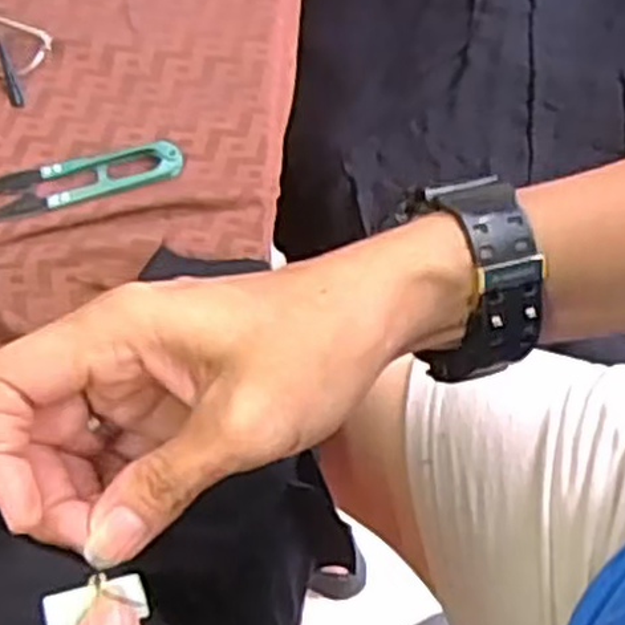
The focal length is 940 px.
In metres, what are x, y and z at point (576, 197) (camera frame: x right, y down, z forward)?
(0.091, -0.039, 0.326)

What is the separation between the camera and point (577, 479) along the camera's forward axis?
19.51 inches

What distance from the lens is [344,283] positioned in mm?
288

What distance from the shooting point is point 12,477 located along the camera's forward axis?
26.3 cm

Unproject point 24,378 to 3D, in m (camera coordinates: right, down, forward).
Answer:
(-0.080, 0.019, 0.265)

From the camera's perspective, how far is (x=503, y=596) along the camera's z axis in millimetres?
507

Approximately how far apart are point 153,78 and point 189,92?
0.021 metres

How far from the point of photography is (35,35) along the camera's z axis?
1.674 ft

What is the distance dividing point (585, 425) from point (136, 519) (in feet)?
1.012

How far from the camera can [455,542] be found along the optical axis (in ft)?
1.698

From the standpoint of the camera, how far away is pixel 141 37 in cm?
52.3

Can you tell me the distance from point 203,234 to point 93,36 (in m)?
0.135

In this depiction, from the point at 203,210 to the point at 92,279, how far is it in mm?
65

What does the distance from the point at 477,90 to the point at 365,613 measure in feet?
2.021

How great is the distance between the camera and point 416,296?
0.290 m

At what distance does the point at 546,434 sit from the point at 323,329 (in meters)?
0.272

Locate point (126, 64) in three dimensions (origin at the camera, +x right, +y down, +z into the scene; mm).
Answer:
(-97, -129, 516)

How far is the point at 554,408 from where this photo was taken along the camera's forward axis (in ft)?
1.689
